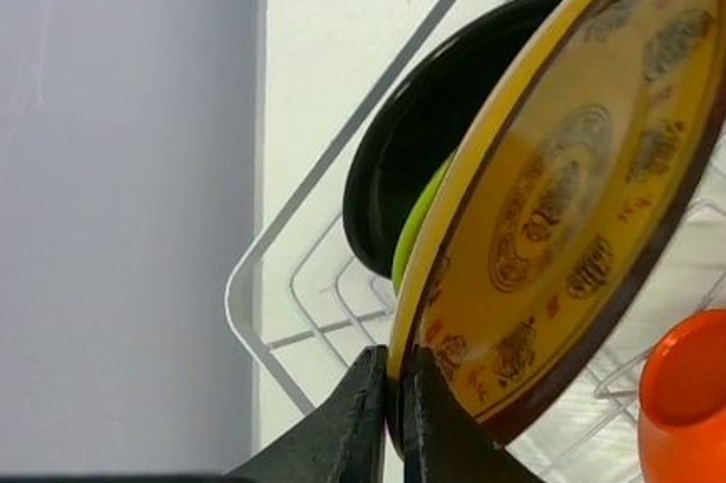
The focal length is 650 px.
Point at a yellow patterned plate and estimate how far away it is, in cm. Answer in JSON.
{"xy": [577, 167], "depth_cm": 18.5}
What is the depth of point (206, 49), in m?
0.429
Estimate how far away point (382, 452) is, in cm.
8.7
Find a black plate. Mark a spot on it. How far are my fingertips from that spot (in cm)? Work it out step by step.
Where the fingertips would meet: at (394, 390), depth ≈ 14.8 cm
Black plate: at (425, 117), depth ≈ 23.2 cm
Ahead = object depth - fingertip depth = 23.2 - 14.8 = 8.4 cm
Right of the fingertips ≈ 0.6 cm
Down from the fingertips ≈ -8.3 cm
Straight-line distance = √(ahead² + right² + down²) = √(8.4² + 0.6² + (-8.3)²) = 11.8 cm
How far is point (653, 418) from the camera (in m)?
0.225
